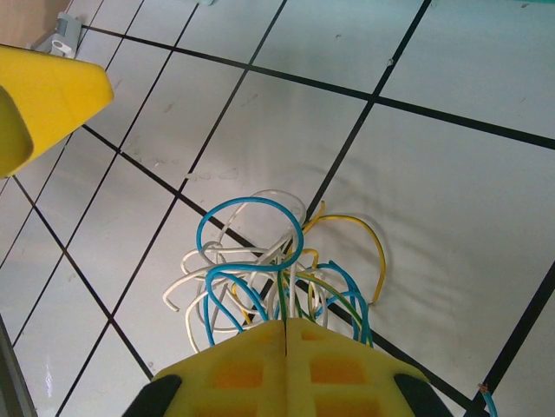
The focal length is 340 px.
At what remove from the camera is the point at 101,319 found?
24.5 cm

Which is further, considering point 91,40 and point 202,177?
point 91,40

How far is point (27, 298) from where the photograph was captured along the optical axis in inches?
12.29

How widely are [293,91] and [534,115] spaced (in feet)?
0.40

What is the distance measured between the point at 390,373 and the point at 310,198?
0.12 metres

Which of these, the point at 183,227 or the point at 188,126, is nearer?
the point at 183,227

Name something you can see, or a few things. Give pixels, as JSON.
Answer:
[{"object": "cables", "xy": [269, 252]}]

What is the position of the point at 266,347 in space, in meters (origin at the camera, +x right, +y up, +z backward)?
(-0.002, -0.029, -0.075)

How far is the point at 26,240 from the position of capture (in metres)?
0.35

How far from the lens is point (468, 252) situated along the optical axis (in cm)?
13.4

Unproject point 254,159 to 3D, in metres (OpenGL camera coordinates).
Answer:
(-0.014, 0.032, -0.208)

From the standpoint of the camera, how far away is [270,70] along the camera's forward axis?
22.2 centimetres

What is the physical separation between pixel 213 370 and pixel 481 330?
105 millimetres

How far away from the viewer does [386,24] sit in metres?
0.18

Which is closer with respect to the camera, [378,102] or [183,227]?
[378,102]

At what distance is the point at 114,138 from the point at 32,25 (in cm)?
37.3

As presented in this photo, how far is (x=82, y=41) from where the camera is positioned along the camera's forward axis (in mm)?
409

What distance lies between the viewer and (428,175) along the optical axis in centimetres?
15.0
